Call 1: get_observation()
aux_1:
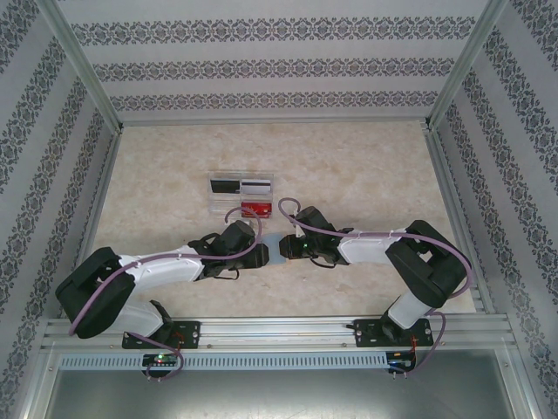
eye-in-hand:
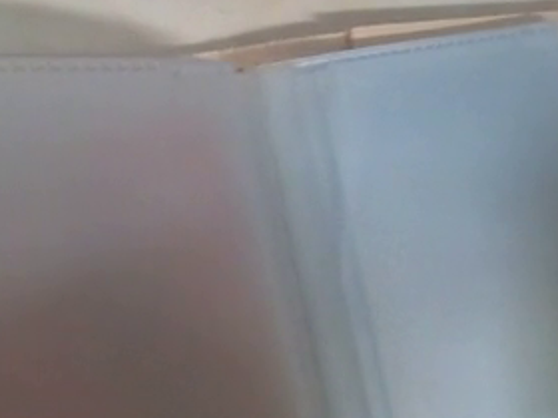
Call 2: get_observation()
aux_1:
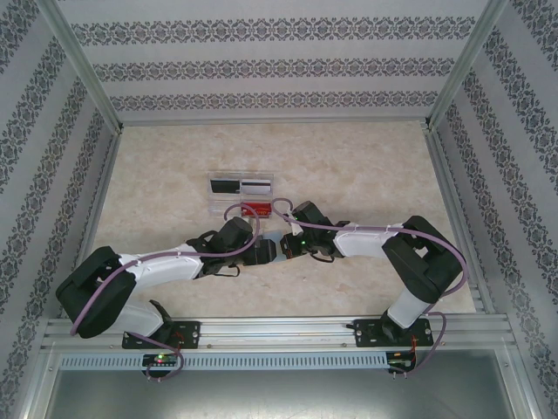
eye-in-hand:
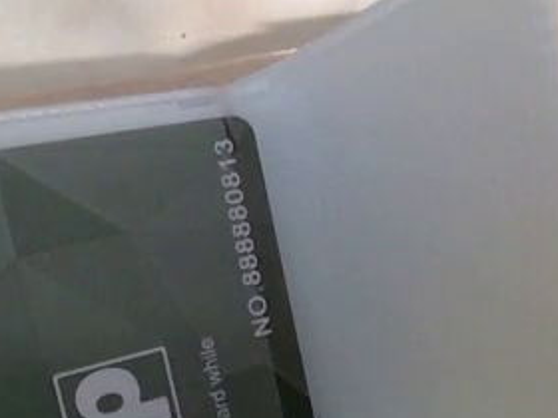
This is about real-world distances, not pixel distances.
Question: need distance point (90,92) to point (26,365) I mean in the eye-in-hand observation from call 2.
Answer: 1.6 inches

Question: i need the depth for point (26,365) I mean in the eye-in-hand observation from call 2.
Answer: 3.8 inches

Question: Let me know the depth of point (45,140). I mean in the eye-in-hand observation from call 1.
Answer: 3.0 inches

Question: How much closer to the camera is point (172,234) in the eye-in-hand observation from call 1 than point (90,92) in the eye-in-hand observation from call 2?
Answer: 1.3 inches

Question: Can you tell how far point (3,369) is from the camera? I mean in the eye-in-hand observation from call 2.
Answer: 3.8 inches

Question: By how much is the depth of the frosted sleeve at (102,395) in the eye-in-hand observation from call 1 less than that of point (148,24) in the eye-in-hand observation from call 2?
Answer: 1.9 inches

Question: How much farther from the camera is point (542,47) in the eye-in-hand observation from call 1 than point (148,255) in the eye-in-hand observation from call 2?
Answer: 1.2 inches

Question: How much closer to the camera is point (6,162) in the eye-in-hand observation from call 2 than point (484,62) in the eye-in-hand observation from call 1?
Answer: 1.2 inches

